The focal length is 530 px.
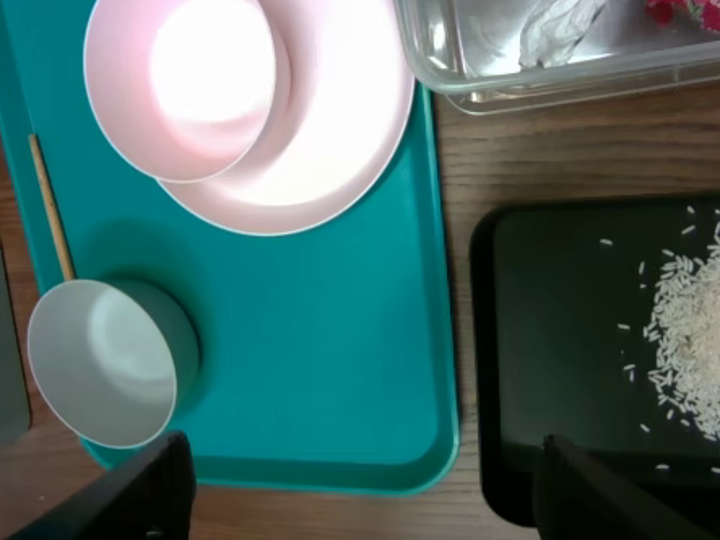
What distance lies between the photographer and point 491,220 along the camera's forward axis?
0.30 meters

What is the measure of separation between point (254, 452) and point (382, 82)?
275 millimetres

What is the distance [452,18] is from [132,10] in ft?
0.60

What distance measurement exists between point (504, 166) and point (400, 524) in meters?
0.26

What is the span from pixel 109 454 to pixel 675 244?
1.387 ft

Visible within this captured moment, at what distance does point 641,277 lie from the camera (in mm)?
289

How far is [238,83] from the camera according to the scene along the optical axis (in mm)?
320

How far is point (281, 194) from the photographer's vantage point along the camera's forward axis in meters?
0.33

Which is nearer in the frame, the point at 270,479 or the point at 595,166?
the point at 595,166

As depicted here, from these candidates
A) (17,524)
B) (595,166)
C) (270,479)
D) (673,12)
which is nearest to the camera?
(673,12)

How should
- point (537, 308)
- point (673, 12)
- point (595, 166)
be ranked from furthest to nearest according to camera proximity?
1. point (537, 308)
2. point (595, 166)
3. point (673, 12)

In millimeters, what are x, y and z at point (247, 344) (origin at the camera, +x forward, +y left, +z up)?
(370, 78, -52)

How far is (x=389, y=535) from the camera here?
377 mm

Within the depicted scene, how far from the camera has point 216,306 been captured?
1.215 ft

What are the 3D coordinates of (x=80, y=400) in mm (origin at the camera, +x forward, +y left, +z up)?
(382, 203, -95)

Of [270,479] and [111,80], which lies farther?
[270,479]

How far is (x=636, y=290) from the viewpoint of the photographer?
29.2 cm

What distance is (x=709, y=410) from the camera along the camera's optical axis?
0.967 ft

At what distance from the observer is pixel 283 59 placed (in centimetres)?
29.4

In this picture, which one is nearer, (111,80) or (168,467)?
(168,467)

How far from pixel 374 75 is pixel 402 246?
100mm

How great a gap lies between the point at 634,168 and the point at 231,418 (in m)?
0.31

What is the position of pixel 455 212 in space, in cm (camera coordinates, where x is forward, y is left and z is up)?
(31.2, -5.7, 3.4)
